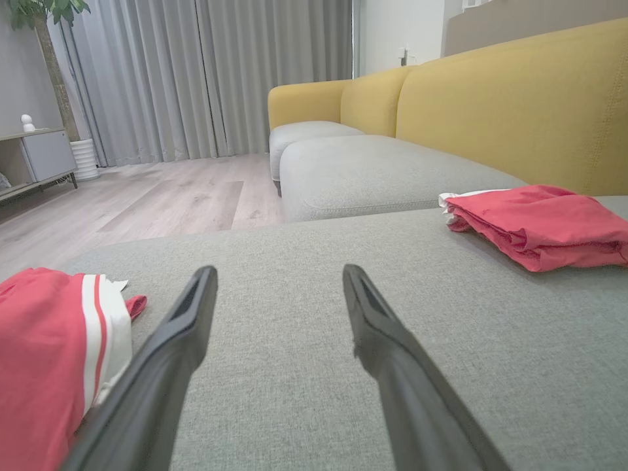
> Is the folded garment seen at [553, 226] less than 0.7m from the camera?
Yes
> From the folded garment seen at [553, 226], how far is the spot at pixel [507, 296] (m)?
0.09
> Distance of the spot at pixel [439, 120] relative to the spot at pixel [375, 99] (m)?
0.73
> How far into the scene is the spot at pixel [455, 99], counting from the camera (m)?
1.18
> How far away does the spot at pixel [5, 443] sit from the point where this was shot (m)?
0.13
